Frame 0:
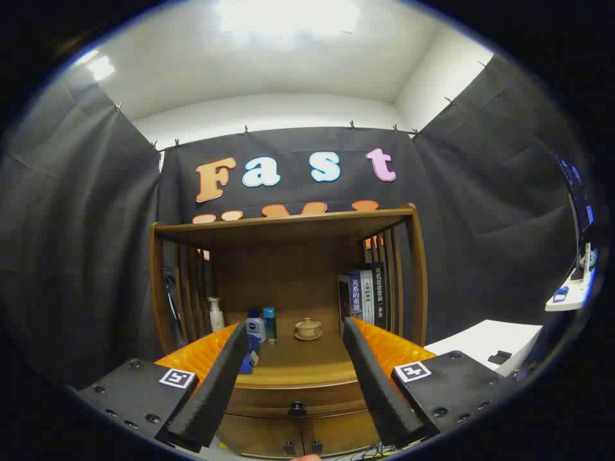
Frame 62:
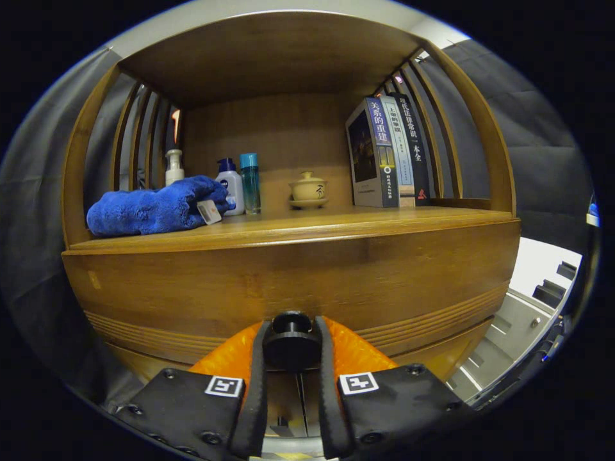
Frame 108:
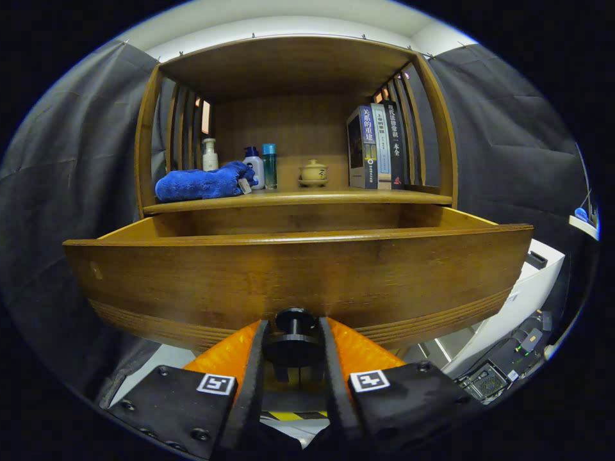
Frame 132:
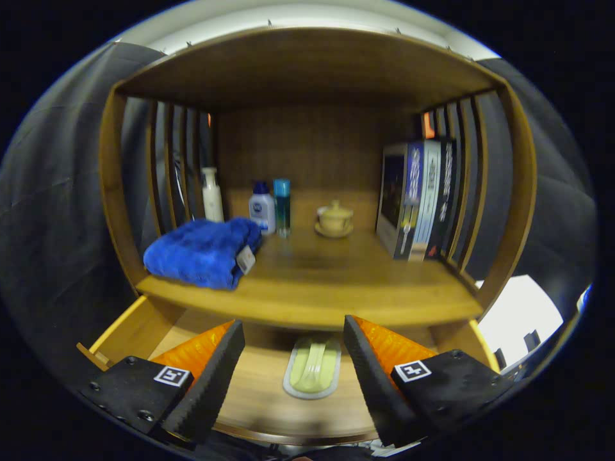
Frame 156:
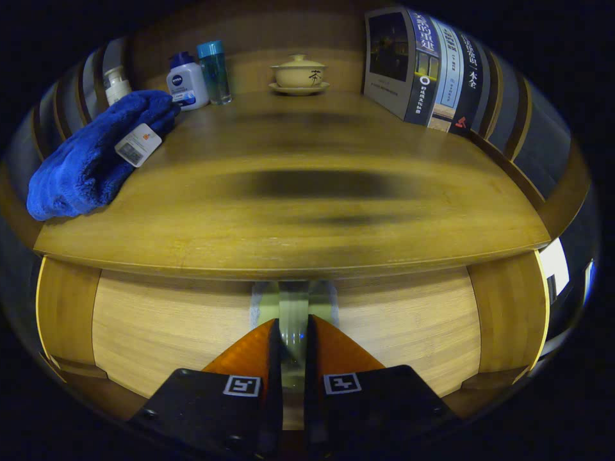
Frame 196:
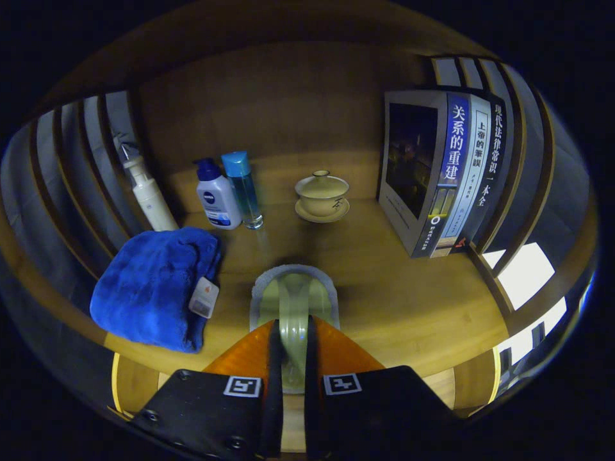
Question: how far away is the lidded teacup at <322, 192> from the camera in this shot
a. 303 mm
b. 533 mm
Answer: a

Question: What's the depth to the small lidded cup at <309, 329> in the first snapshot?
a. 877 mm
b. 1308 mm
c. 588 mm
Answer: c

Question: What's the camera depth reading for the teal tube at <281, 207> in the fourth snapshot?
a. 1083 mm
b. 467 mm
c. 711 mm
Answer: b

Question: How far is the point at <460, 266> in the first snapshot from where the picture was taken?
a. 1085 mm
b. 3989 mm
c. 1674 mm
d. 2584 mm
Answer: a

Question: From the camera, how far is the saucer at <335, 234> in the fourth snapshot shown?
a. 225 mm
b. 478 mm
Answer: b

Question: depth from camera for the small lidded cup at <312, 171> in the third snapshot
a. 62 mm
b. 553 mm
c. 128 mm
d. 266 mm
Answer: b

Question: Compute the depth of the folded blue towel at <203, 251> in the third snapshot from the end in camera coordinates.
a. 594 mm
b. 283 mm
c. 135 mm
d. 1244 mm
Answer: b

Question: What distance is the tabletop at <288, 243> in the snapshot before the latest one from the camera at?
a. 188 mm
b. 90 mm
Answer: b

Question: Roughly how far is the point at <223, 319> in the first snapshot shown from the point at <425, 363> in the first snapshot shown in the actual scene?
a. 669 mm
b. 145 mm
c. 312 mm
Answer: a

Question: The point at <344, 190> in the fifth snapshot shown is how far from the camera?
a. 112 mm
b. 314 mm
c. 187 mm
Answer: a

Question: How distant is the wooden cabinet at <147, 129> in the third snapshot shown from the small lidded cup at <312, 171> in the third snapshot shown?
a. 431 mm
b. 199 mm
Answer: a

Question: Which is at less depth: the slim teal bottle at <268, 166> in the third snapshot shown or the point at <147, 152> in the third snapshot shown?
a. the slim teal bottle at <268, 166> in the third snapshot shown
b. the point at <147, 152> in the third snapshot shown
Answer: b

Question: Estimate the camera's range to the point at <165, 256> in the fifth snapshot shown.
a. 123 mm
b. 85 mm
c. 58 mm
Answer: b

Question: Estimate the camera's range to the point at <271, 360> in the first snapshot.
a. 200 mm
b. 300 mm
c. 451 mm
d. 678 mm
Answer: c

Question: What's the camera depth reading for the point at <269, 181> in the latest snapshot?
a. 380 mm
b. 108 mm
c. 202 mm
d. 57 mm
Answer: a

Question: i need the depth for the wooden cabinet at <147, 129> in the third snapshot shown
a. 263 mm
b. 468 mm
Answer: a

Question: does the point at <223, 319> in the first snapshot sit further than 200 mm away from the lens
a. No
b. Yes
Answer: b

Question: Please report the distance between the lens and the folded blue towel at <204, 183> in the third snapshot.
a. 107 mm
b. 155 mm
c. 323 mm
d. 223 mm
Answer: c

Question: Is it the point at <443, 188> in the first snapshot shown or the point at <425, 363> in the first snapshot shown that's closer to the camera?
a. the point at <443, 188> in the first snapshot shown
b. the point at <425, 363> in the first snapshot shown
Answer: b

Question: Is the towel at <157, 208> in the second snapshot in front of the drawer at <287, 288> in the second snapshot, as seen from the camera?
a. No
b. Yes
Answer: a

